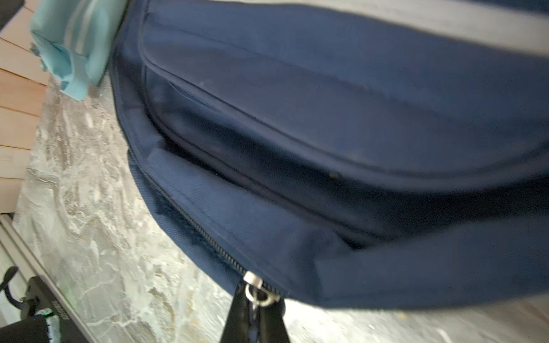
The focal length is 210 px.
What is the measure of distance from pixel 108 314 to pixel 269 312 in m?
0.29

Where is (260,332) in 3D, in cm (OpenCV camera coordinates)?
(-0.5, 4.8, 6.7)

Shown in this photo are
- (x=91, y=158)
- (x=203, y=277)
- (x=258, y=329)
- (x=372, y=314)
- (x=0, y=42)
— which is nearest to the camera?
(x=258, y=329)

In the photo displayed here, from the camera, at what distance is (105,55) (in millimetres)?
271

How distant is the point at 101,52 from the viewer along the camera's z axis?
0.27 metres

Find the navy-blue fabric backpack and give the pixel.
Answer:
[340, 134]

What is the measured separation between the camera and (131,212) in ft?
0.80

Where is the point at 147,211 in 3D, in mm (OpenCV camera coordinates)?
(-150, 44, 233)

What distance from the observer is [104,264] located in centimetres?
25.1

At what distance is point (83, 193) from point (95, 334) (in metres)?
0.18

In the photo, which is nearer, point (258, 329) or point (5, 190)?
point (258, 329)

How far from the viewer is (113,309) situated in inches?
9.35

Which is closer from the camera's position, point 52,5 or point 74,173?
point 52,5

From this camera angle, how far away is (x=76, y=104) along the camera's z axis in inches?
12.35

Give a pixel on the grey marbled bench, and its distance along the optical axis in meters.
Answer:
(111, 248), 0.249 meters

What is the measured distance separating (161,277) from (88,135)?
0.24 meters

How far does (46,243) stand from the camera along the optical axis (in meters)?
0.31

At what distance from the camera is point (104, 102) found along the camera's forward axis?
284mm

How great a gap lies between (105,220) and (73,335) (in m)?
0.15
